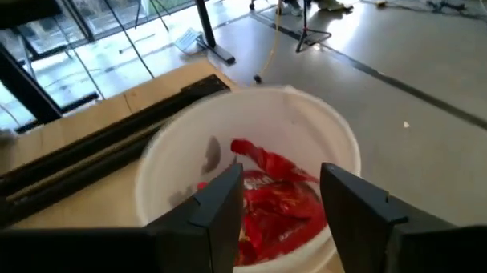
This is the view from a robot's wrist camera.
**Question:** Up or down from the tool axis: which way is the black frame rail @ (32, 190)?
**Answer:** Down.

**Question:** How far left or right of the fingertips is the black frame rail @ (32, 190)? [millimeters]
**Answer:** Left by 283 mm.

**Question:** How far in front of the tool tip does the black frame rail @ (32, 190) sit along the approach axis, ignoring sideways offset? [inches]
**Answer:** Approximately 6.5 in.

